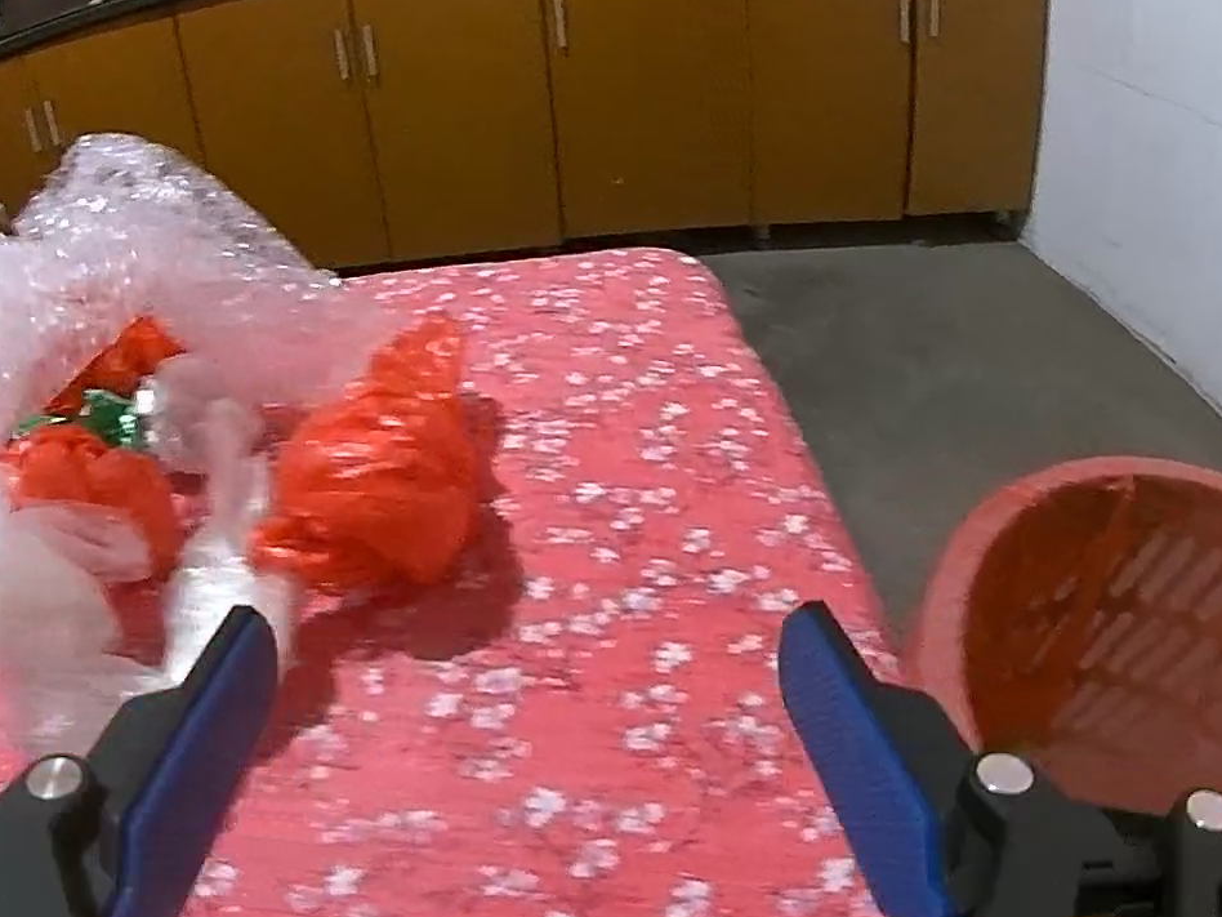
Tell me if the orange plastic bag at [374, 485] is wider than 80 millimeters. Return a boolean. Answer: false
I'd like to know which is nearer the camera: the orange plastic bag at [374, 485] or the orange basket. Answer: Of the orange plastic bag at [374, 485] and the orange basket, nearest the camera position is the orange plastic bag.
